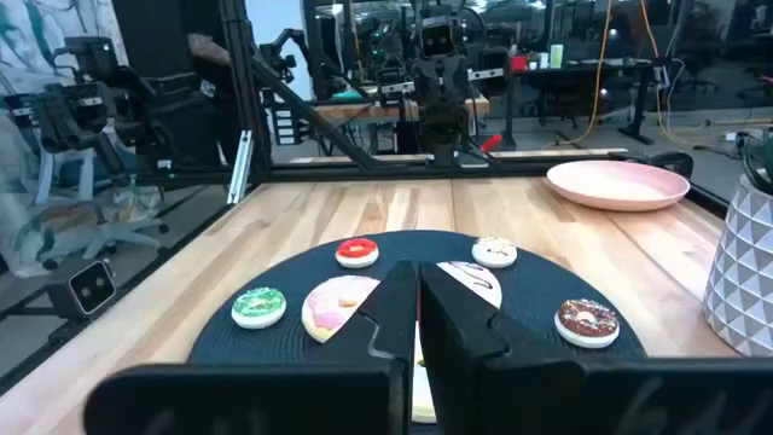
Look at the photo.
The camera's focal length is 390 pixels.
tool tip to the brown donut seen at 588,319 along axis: 18 cm
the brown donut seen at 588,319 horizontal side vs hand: right
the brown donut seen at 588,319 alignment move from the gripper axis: right 16 cm, down 14 cm
